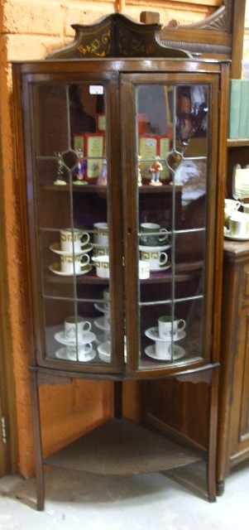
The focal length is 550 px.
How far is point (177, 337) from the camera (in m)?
1.781
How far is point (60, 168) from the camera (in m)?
1.633
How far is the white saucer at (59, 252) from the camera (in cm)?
172.0
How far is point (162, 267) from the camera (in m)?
1.732
